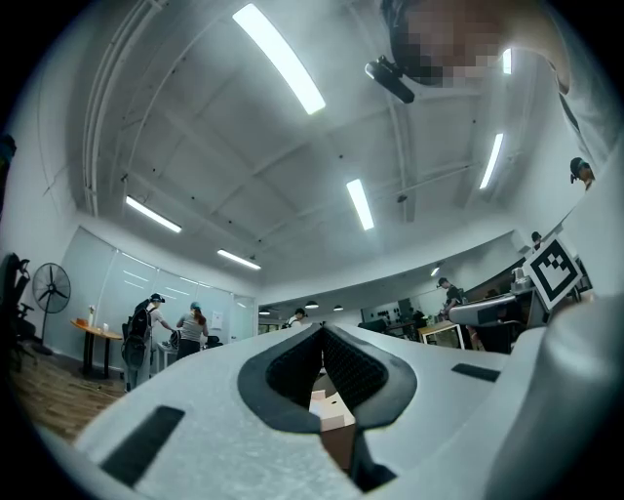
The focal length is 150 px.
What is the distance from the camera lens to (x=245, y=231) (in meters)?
3.872

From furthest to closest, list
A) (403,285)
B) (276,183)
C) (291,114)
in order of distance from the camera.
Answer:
(403,285) → (276,183) → (291,114)

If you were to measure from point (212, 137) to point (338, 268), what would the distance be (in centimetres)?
397.9

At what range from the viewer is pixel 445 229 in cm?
301.4

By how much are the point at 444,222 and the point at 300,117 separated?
12.935 ft

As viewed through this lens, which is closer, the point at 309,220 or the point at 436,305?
the point at 309,220

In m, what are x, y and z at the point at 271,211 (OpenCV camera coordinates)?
(-1.104, -0.922, 3.387)

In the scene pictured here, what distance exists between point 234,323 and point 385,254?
15.461 ft

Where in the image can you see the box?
(328, 411)

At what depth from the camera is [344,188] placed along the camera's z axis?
2995mm

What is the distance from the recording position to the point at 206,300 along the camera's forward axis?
3270 millimetres

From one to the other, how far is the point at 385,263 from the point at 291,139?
3302mm

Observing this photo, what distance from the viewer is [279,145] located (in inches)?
83.36

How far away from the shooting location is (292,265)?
4828 mm

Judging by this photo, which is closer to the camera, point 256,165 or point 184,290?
point 256,165

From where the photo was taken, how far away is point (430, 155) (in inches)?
83.28

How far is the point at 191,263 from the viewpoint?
3.220 metres

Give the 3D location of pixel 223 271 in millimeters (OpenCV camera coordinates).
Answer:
(-2878, 678, 4058)
